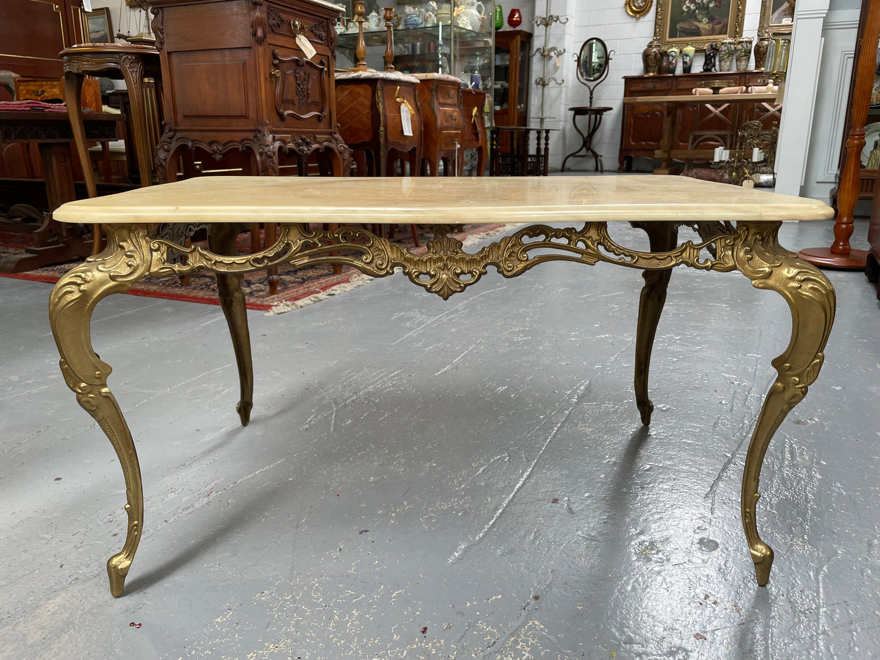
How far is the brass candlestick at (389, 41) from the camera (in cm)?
390.2
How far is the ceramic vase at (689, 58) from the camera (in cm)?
845.3
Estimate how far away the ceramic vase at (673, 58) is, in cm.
848.4
